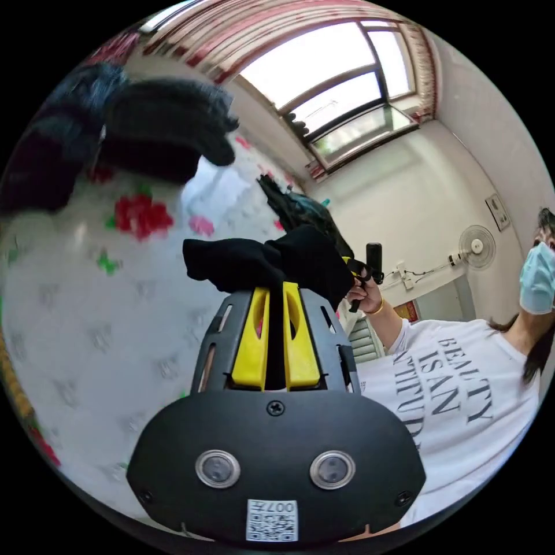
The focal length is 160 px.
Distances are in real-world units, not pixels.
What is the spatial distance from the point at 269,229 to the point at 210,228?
247 mm

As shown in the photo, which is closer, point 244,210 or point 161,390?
point 161,390

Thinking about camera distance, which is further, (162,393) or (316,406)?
(162,393)

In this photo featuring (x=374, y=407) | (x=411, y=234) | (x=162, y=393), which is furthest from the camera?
(x=411, y=234)

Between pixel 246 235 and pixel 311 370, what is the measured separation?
15.76 inches

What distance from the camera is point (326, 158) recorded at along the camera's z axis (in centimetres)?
203.5

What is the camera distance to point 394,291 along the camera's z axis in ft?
5.820

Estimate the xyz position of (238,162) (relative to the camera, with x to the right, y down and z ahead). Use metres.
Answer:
(-0.177, -0.507, 0.573)

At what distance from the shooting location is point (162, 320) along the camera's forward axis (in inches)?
7.21

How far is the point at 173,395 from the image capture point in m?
0.149

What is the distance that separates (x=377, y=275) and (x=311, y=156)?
7.840 feet

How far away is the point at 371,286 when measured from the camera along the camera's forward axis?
40.1 cm

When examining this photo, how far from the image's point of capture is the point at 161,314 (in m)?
0.186

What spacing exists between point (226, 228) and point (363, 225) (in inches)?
85.72

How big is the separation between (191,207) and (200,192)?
7.1cm

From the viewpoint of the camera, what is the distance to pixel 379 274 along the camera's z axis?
0.398 meters

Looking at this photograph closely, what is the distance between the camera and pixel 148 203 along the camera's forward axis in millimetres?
215

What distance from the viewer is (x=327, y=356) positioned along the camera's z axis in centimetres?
7.0

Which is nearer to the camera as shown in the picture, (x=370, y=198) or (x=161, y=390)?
(x=161, y=390)

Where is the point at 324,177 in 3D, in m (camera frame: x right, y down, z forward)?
(0.698, -1.651, 2.211)

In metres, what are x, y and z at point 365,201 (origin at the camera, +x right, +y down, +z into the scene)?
(1.207, -1.137, 1.959)

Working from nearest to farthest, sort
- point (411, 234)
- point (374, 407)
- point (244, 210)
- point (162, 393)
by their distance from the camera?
point (374, 407) < point (162, 393) < point (244, 210) < point (411, 234)

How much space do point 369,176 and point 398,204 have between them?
60.9 cm
